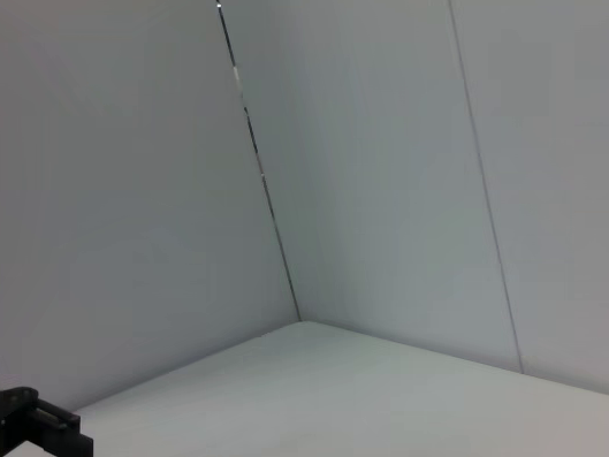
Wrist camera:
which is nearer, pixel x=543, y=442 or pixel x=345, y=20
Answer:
Pixel x=543, y=442.
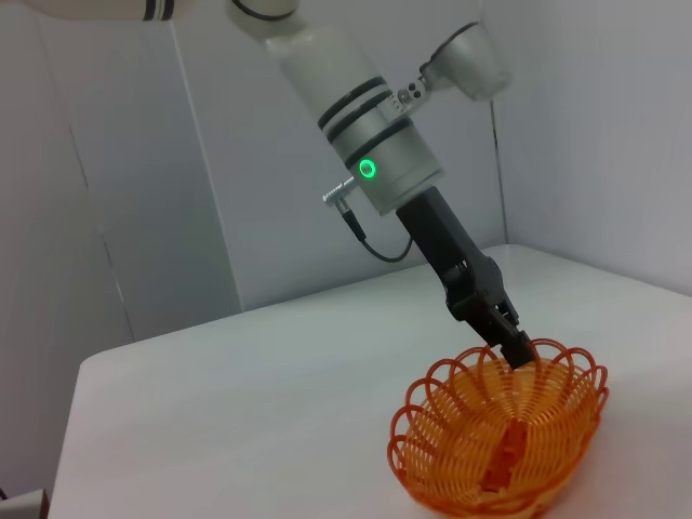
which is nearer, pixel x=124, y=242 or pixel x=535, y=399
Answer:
Pixel x=535, y=399.
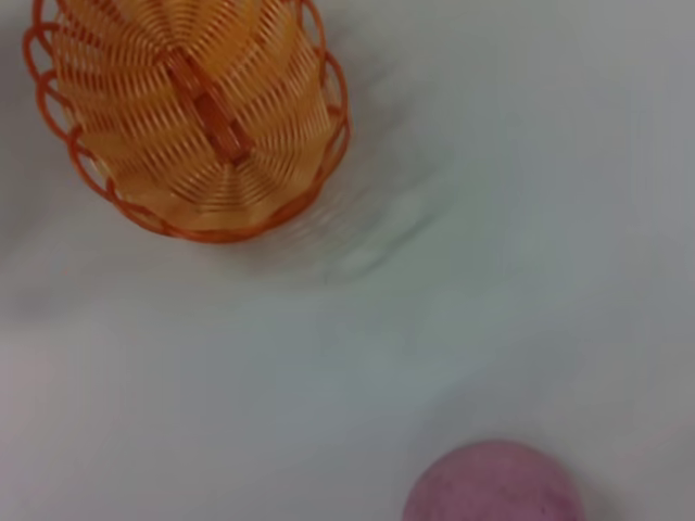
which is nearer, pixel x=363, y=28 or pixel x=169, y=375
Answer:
Pixel x=169, y=375.
